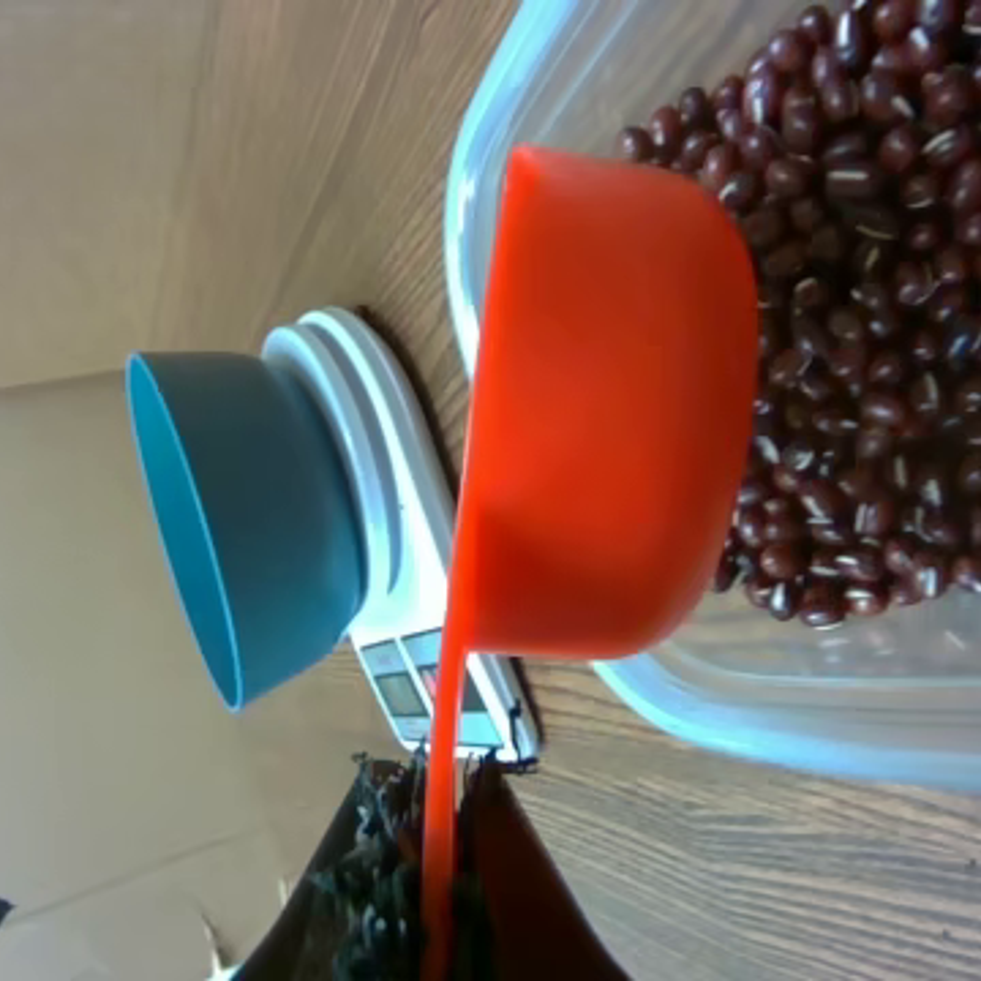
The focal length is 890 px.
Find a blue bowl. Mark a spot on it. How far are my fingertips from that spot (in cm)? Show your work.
Where the fingertips would meet: pixel (454, 812), depth ≈ 9.5 cm
Blue bowl: pixel (235, 448), depth ≈ 33.9 cm
Forward = object depth − fingertip depth = 33.9 − 9.5 = 24.4 cm
Right of the fingertips ≈ -8.4 cm
Down from the fingertips ≈ -5.0 cm
Total distance = √(forward² + right² + down²) = √(24.4² + (-8.4)² + (-5.0)²) = 26.3 cm
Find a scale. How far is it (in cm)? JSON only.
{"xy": [328, 344], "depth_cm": 38.2}
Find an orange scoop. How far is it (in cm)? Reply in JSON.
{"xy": [611, 410], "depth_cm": 9.3}
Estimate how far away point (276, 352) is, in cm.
40.7
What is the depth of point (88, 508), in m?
1.108
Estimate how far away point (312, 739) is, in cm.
76.6
